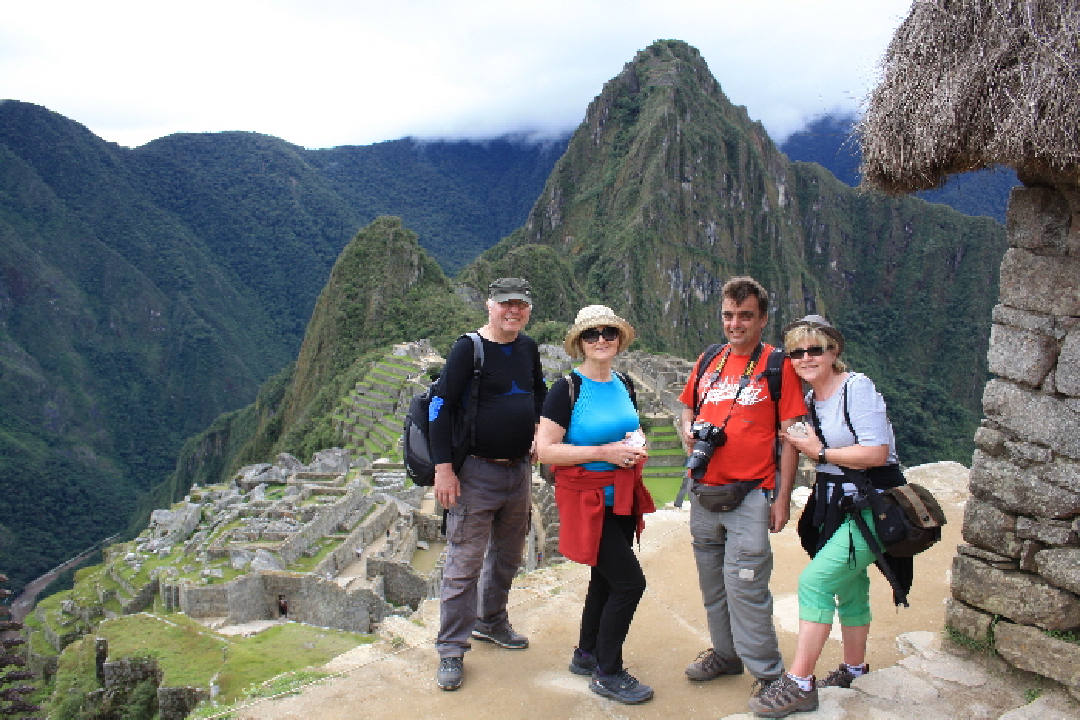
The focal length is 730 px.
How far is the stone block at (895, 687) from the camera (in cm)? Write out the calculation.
Edges: (853, 681), (938, 693)
Actual size: about 37.3 cm
Size in the image = sqrt((938 - 853)^2 + (693 - 681)^2) = 86 px
Depth = focal length * actual size / size in the image = 730 * 37.3 / 86 = 316.6 cm
